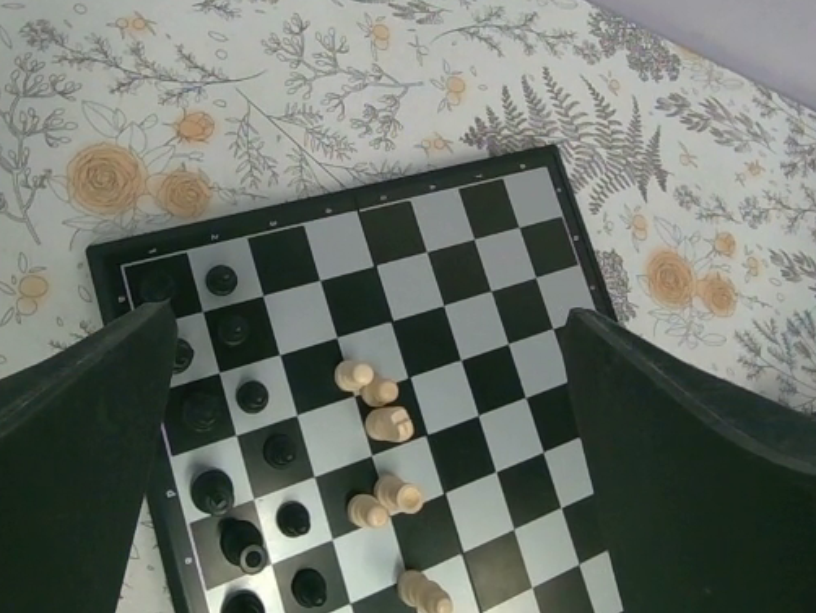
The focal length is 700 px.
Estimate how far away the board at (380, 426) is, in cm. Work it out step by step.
Real size ≈ 20.0 cm
Endpoints: (329, 193), (412, 568)
Apparent size = √((412 − 329)² + (568 − 193)²) = 384 px
Distance = focal length × real size / apparent size = 700 × 20.0 / 384 = 36.5 cm
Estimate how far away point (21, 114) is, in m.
0.360
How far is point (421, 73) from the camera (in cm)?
44.2
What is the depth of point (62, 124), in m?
0.365
